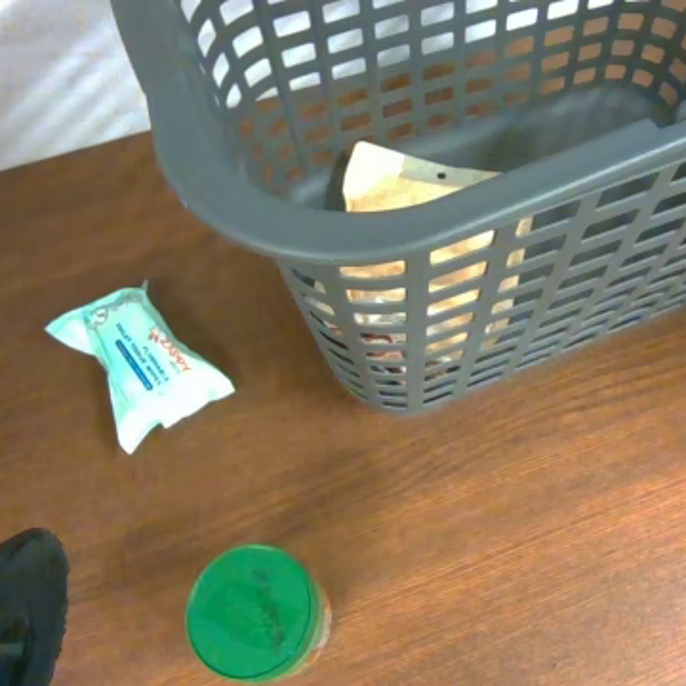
### Viewing the camera frame correctly, on which side of the gripper is the green-lidded jar, left or right?
left

### Suppose the basket seen at (683,122) gets flicked horizontally so it crosses the whole picture before leaving. Does it go right or left?
left

### If arms enter from the left and right edges of the photo and the nearer arm always does the grasp, should the right arm take the wipes packet seen at (166,382)?
no

